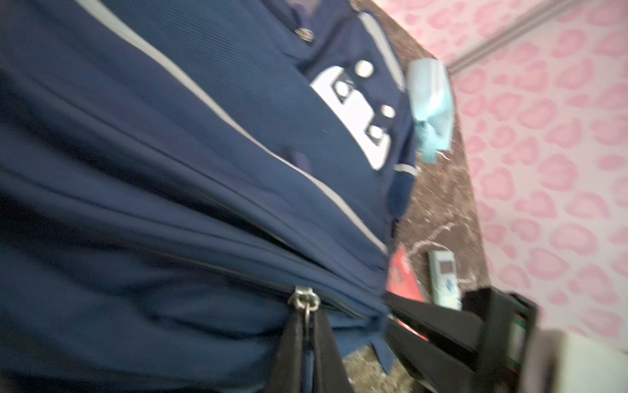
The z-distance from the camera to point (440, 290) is 0.399 metres.
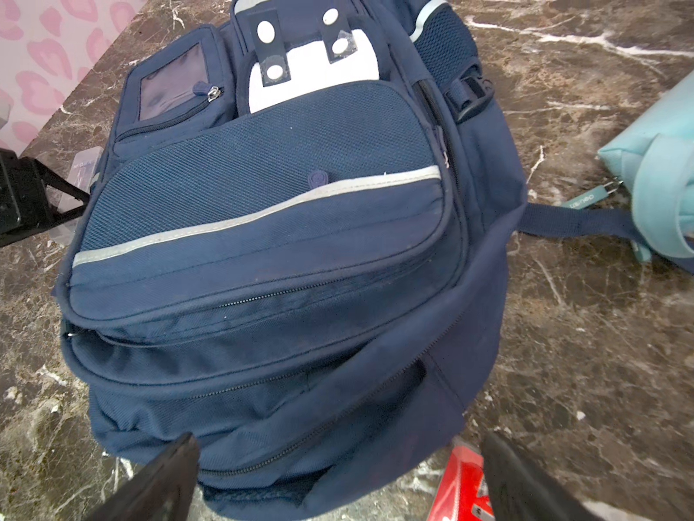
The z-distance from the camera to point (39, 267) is 0.337 metres.
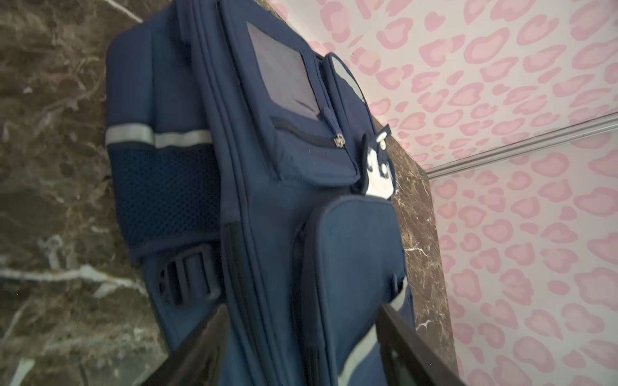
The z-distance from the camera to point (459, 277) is 0.711 metres.
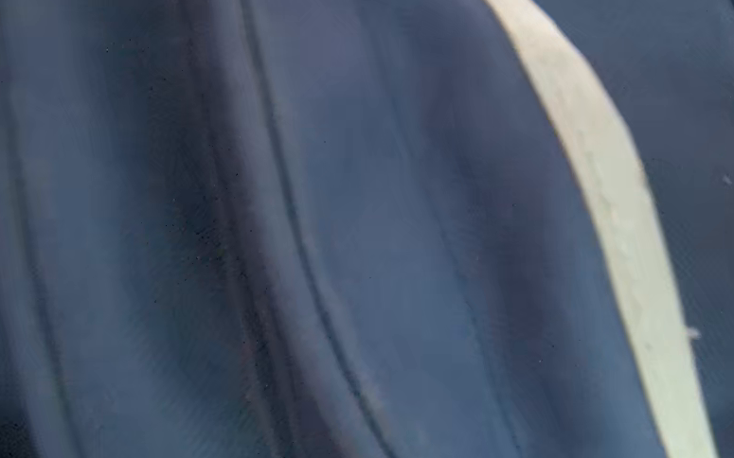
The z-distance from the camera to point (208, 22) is 0.095 metres.
